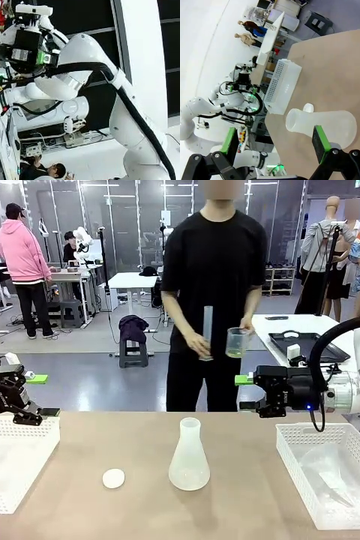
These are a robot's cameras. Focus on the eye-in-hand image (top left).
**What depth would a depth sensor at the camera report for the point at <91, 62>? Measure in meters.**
0.7 m

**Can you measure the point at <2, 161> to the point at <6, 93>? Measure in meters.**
0.5 m

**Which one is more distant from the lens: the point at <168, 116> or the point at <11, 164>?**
the point at <168, 116>

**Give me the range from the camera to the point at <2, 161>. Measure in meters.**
1.9 m

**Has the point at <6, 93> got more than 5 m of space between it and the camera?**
no

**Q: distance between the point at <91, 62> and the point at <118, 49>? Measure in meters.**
4.2 m

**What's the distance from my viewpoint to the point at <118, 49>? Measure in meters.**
4.8 m

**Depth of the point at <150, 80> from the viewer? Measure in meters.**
4.8 m

